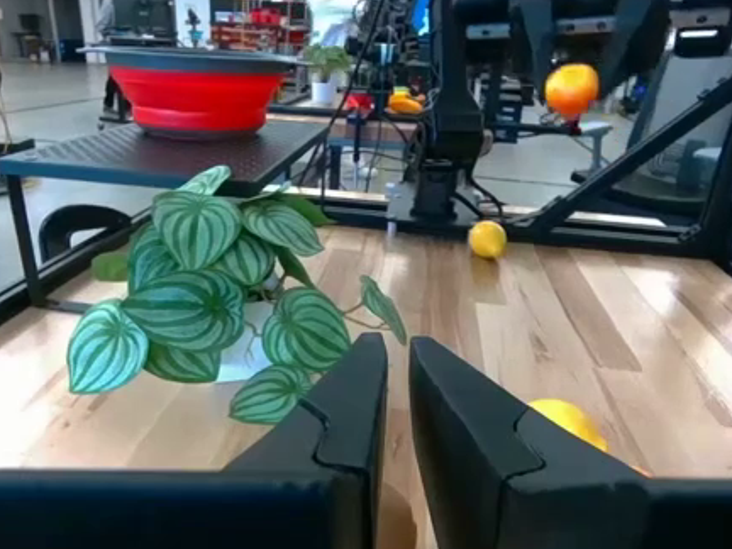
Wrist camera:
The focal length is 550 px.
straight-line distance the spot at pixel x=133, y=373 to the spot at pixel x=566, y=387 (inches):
13.0
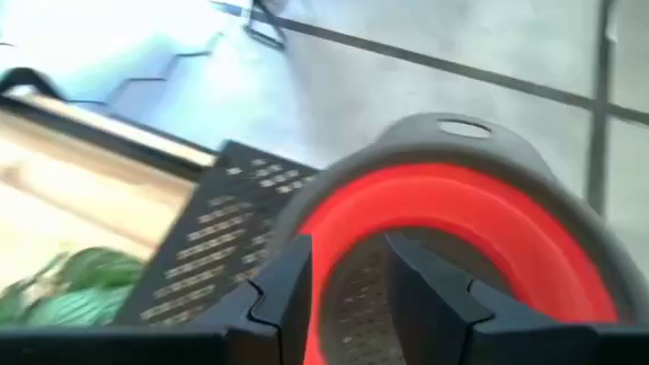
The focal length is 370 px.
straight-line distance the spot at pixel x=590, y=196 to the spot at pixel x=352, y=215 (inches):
63.9
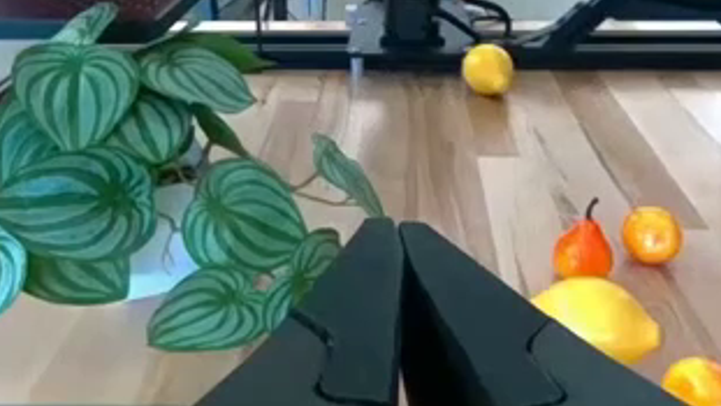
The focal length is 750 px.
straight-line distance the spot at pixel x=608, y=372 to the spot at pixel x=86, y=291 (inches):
13.6
